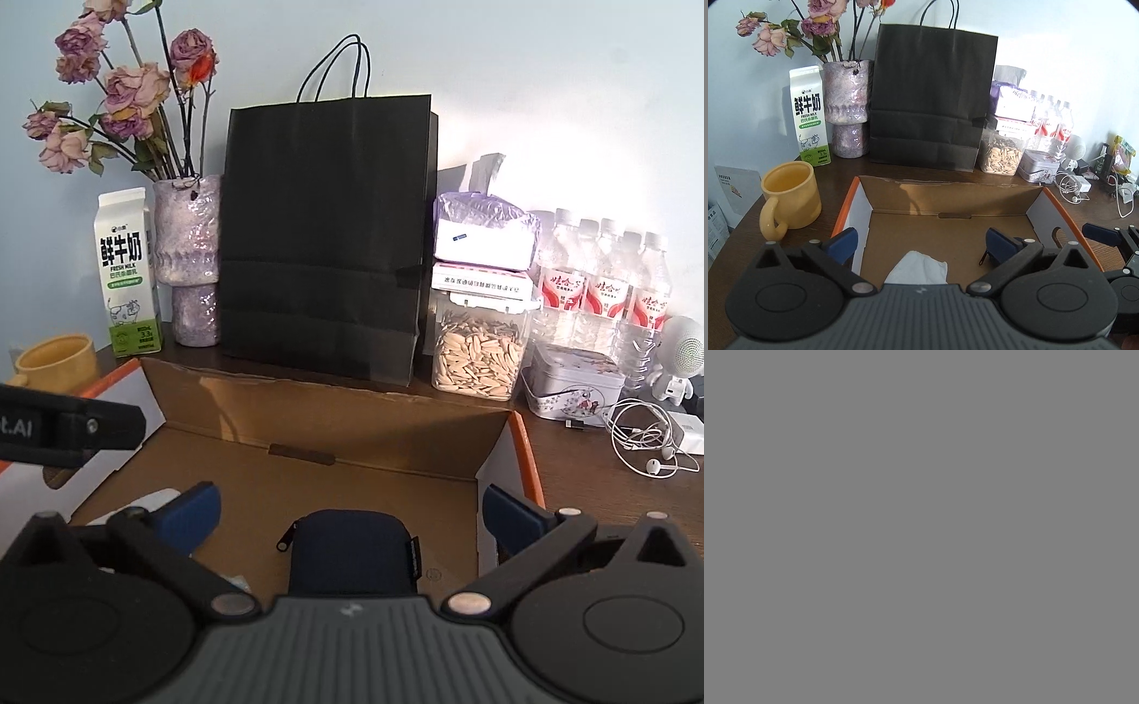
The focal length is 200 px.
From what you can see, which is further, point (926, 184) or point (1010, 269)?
point (926, 184)

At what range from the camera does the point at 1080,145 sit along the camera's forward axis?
19.06 inches

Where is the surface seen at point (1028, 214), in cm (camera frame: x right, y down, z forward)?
(20.5, 6.9, 34.6)

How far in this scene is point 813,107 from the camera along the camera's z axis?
365mm

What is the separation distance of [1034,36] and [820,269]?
0.636 metres

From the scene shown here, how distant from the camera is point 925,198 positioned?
1.049 feet

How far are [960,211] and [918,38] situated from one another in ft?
1.167

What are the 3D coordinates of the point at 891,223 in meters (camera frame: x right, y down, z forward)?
(-0.049, 0.070, 0.313)

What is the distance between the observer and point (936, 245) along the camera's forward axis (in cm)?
28.5

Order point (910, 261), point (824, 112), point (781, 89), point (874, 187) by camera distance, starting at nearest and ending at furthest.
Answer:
point (910, 261) < point (874, 187) < point (824, 112) < point (781, 89)

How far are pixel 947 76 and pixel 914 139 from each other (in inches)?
6.38

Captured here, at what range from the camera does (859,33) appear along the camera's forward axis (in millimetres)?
385

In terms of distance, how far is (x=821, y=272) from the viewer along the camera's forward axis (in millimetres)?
68

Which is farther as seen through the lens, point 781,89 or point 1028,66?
point 781,89

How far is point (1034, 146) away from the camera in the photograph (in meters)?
0.515

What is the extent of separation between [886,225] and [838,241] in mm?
205

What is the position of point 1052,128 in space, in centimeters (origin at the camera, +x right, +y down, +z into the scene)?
(38.0, -15.0, 48.1)

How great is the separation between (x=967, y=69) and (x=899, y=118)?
0.184 m

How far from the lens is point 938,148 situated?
460 mm

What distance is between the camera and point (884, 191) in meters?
0.309

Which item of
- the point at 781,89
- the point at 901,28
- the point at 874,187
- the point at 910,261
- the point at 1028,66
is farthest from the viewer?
the point at 781,89

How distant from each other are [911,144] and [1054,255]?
0.411 metres

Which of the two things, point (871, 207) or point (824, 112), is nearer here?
point (871, 207)
